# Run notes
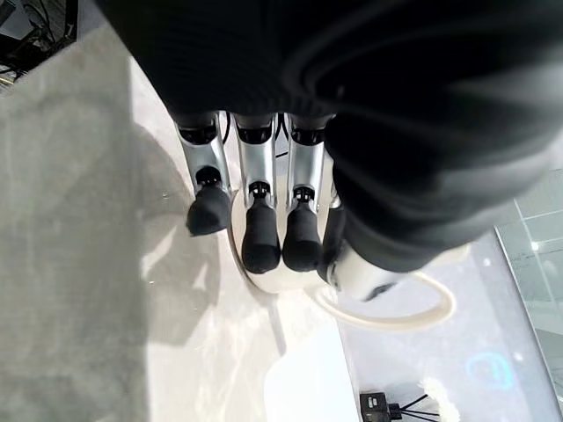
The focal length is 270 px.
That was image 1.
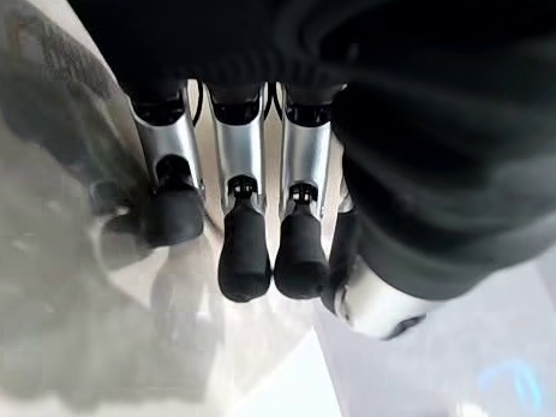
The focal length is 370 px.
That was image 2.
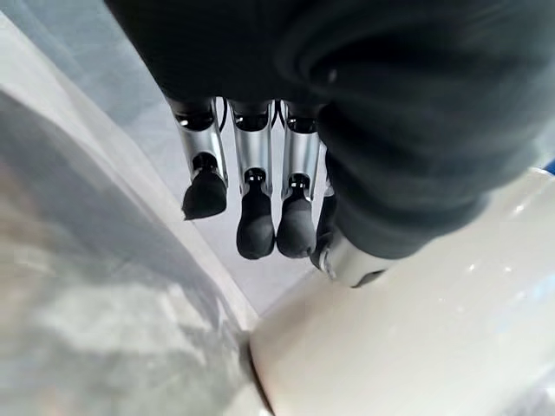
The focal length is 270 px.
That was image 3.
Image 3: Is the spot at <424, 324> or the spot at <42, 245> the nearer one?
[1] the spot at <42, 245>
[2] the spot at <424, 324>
1
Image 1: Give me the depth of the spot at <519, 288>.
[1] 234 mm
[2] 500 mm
2
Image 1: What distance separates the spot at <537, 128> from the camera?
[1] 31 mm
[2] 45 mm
2
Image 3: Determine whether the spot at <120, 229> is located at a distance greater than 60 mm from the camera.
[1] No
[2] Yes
2
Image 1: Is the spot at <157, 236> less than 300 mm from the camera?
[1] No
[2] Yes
2
